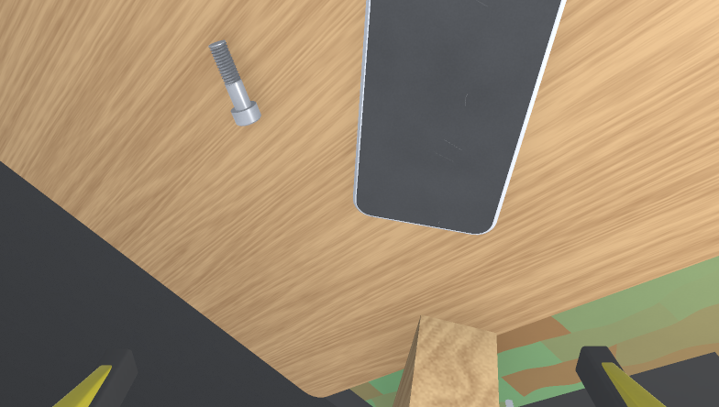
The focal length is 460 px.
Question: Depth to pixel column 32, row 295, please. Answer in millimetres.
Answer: 1906 millimetres.

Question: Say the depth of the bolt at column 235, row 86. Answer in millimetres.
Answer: 204 millimetres.

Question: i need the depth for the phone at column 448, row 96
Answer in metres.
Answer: 0.189 metres.

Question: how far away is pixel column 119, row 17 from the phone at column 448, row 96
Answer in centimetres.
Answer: 15.1 centimetres.

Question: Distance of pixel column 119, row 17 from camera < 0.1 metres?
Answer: No.

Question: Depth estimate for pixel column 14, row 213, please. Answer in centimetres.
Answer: 160.9 centimetres.

